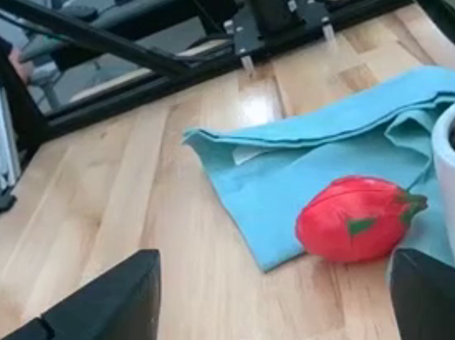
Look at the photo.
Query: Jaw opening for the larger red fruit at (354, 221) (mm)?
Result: About 62 millimetres.
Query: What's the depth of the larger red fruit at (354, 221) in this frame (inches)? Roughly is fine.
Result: About 12 inches.
